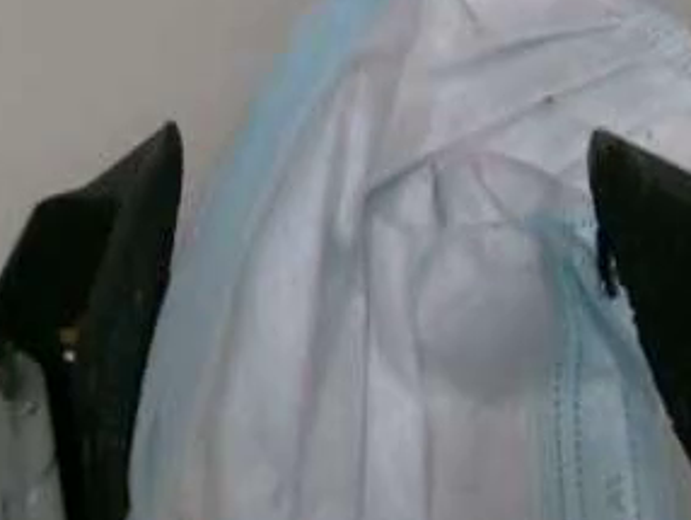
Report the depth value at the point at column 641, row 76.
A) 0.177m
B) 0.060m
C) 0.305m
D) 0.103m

A)

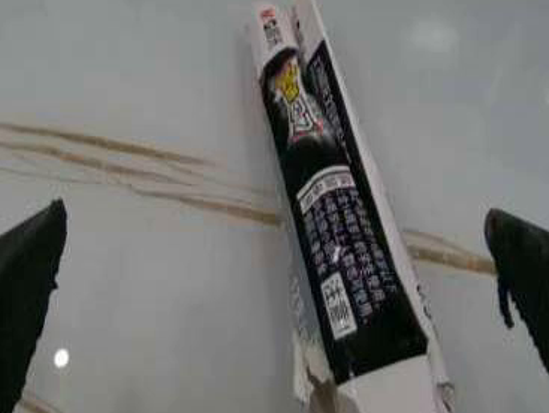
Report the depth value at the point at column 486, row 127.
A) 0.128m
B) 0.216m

B)

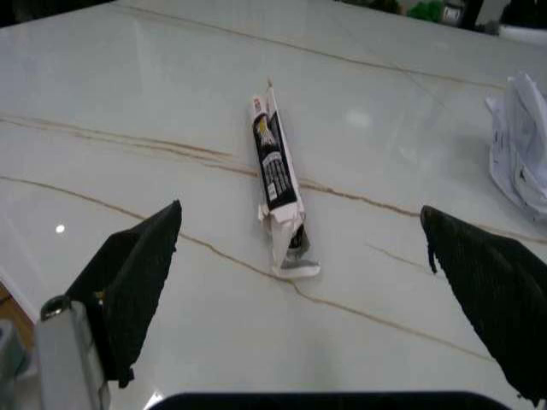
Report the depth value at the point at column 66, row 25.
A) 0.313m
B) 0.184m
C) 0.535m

C)

